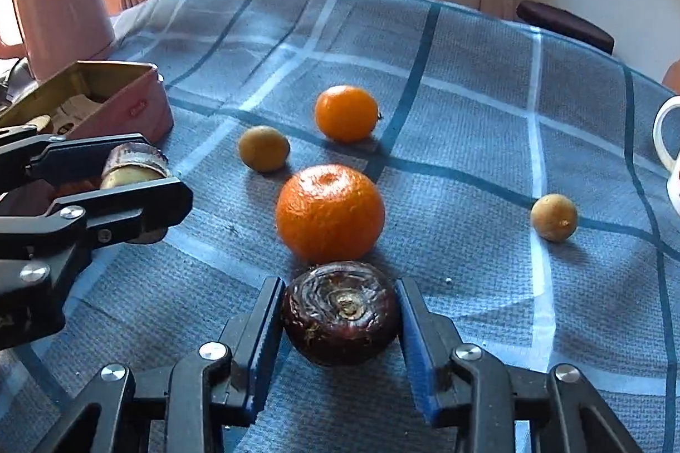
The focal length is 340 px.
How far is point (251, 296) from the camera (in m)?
0.14
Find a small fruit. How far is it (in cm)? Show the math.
Pixel: (347, 111)
Edges: (316, 123), (376, 103)
Apparent size = √((376 − 316)² + (123 − 103)²) = 63 px
True size ≈ 4.0 cm
Distance = focal length × true size / apparent size = 340 × 4.0 / 63 = 21.6 cm
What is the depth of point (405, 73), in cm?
26.8
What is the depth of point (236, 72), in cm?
27.9
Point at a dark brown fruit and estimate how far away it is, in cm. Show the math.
Pixel: (340, 313)
Edges: (286, 332), (396, 296)
Apparent size = √((396 − 286)² + (332 − 296)²) = 116 px
True size ≈ 3.6 cm
Distance = focal length × true size / apparent size = 340 × 3.6 / 116 = 10.6 cm
